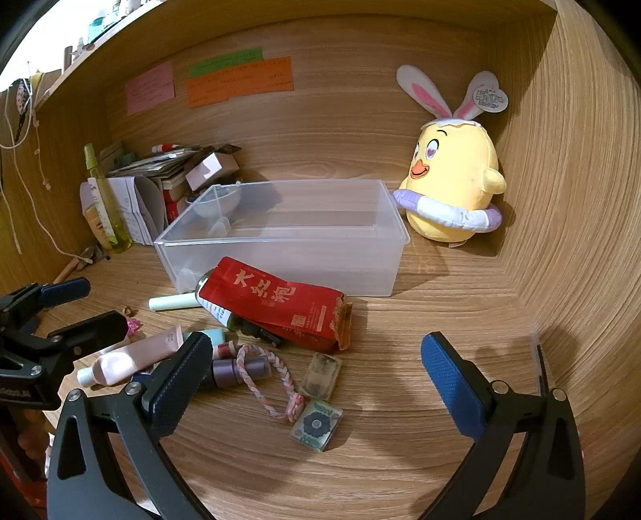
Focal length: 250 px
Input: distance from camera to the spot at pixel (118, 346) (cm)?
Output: 18.9 cm
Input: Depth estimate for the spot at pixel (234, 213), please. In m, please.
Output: 0.375 m
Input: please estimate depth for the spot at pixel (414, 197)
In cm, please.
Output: 26.8 cm
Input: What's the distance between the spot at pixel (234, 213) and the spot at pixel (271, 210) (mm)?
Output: 63 mm
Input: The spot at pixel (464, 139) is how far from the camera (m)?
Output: 0.231 m
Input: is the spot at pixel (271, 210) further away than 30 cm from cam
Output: yes
